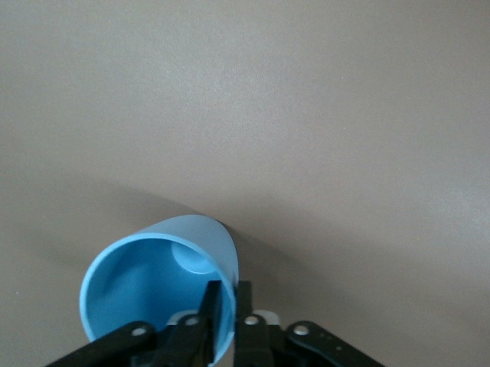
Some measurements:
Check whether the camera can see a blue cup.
Yes.
